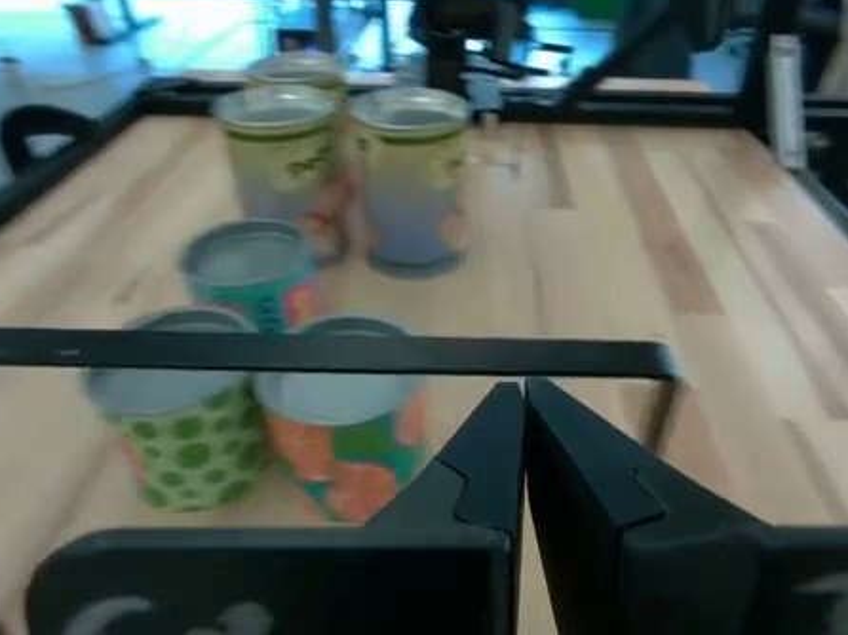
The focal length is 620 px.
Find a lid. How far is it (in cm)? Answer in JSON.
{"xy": [251, 251], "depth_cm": 31.7}
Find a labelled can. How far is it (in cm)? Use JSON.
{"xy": [183, 415], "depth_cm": 22.2}
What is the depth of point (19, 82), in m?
3.086
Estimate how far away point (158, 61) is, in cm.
332.5
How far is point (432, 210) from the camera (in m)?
0.364
